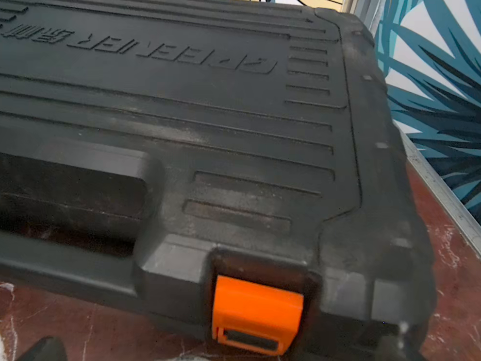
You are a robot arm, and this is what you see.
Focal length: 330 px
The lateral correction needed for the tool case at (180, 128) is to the left.
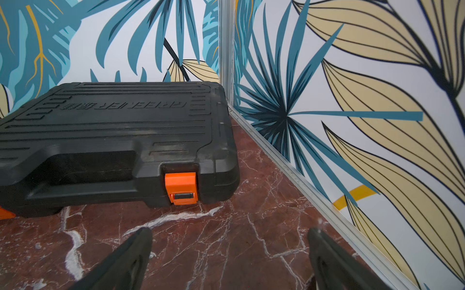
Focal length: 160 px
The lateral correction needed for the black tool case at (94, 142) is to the left.
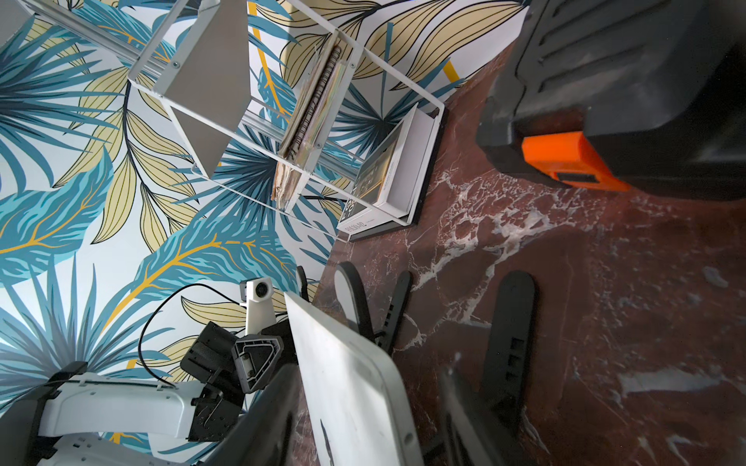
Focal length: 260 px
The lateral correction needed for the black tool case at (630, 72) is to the right.
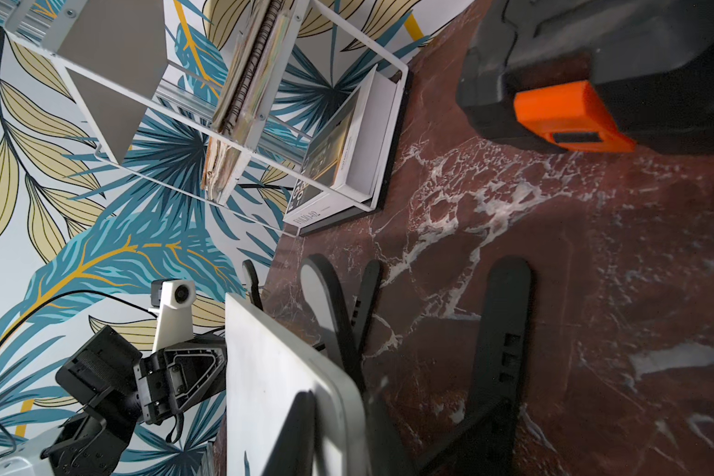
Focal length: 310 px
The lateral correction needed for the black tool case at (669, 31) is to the right.
